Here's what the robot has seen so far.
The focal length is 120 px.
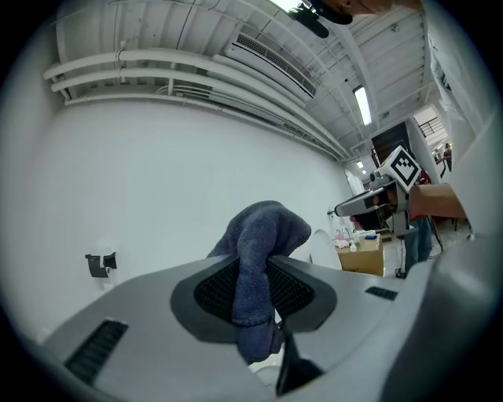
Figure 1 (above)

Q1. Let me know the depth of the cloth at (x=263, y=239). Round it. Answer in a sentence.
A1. I'd estimate 10 centimetres.

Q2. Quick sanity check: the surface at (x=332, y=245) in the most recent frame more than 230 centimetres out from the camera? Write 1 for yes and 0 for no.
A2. 0

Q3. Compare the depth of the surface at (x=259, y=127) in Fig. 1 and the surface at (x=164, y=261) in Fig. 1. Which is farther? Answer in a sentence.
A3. It would be the surface at (x=259, y=127) in Fig. 1.

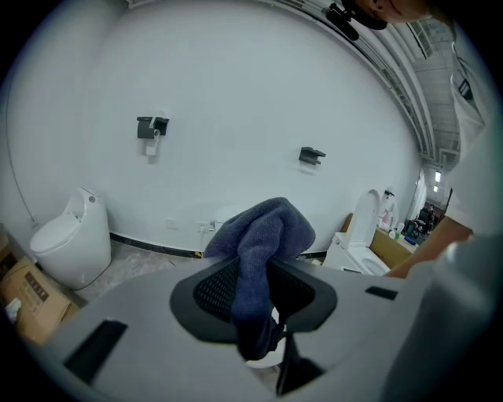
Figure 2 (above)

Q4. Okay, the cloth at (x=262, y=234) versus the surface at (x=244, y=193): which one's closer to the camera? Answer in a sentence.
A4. The cloth at (x=262, y=234) is closer to the camera.

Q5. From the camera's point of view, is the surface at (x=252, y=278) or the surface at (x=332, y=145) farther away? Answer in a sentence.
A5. The surface at (x=332, y=145) is farther.

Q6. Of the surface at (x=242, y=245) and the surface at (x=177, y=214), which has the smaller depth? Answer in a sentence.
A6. The surface at (x=242, y=245) is in front.

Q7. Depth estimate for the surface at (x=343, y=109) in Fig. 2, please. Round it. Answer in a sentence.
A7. Its depth is about 73 centimetres.

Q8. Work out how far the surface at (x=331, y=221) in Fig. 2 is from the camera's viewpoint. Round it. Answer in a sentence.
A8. I'd estimate 112 centimetres.

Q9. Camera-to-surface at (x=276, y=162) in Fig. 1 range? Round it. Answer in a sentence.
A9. It's roughly 147 centimetres from the lens.

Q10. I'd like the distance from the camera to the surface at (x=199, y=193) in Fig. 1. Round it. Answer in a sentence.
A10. It's roughly 86 centimetres from the lens.

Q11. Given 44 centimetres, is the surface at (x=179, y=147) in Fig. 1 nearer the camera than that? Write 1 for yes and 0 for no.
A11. 0

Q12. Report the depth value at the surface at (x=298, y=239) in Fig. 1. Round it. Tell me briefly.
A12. Estimated at 12 centimetres.

